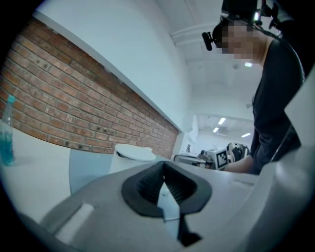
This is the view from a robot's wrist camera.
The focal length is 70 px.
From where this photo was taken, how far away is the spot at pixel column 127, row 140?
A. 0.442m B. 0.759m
B.
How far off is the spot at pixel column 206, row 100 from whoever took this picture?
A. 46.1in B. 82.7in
B.
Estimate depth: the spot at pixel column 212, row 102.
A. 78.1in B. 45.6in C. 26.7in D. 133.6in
A.
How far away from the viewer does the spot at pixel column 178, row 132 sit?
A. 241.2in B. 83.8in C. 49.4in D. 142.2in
B.
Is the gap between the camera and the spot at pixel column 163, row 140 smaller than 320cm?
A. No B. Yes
B.
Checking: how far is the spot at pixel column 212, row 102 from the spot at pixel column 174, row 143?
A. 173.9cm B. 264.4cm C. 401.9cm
A.
